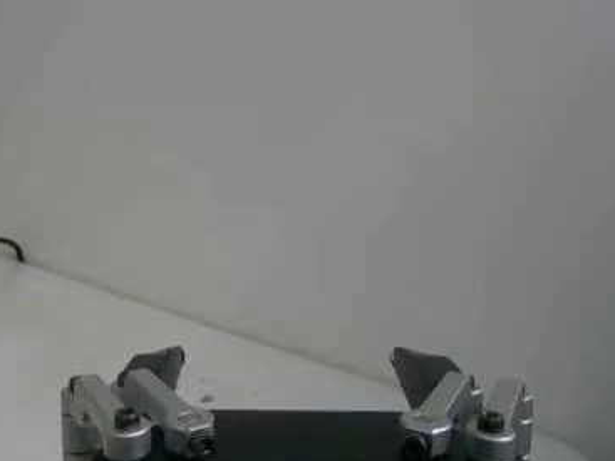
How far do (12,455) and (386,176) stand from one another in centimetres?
38.5

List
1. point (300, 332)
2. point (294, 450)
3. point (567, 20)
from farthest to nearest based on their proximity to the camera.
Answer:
point (300, 332) → point (567, 20) → point (294, 450)

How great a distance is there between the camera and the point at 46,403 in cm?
38.0

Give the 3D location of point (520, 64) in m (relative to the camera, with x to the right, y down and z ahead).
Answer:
(0.187, -0.147, 0.501)

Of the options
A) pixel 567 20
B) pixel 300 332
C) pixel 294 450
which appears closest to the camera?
pixel 294 450

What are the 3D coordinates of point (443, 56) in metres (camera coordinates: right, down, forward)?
(0.123, -0.160, 0.513)

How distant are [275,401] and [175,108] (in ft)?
1.042

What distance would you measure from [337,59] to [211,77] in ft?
0.436

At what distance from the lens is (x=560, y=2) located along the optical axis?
1.602 ft

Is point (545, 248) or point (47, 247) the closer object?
point (545, 248)

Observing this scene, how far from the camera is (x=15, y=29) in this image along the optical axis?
598mm

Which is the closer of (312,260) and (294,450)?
(294,450)

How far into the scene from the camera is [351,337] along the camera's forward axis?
566 millimetres

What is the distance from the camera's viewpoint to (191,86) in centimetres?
57.1

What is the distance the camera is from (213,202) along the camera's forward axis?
57.6 cm

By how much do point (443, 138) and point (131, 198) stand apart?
0.333 m

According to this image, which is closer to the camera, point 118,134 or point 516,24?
point 516,24

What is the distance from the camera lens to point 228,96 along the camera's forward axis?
565 millimetres

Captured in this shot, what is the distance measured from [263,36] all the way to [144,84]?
0.141 meters

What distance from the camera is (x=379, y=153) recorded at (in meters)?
0.536

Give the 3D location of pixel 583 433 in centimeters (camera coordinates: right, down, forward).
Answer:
(25.9, 19.1, 53.6)

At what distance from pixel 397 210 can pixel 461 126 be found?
96 millimetres

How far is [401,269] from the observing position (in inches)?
21.51
